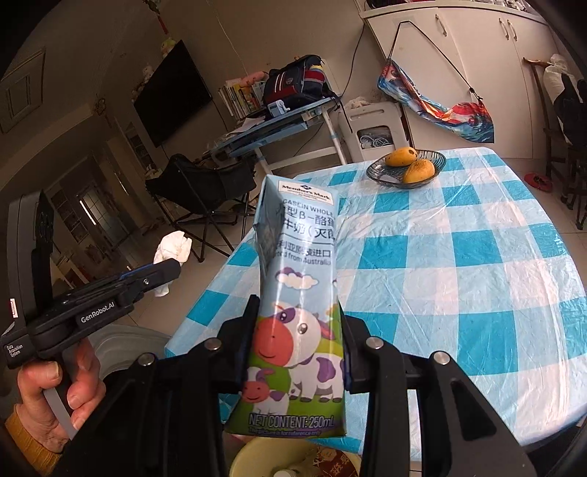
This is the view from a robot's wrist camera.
Along the optical axis, point (338, 175) is offset behind point (281, 355) by 394 millimeters.
The camera is separated from point (315, 73) by 881 millimeters.
Relative to the camera, point (399, 309) sits at a depth of 181 millimeters.
The estimated depth of point (115, 355) from the camera is 405 millimeters.
The direct distance between point (315, 73) and point (364, 86) works out to 400 millimeters.
Between point (145, 130) and point (364, 86), the object deeper in the scene is point (145, 130).
The distance of point (399, 309) from point (338, 175) is about 354 millimeters.
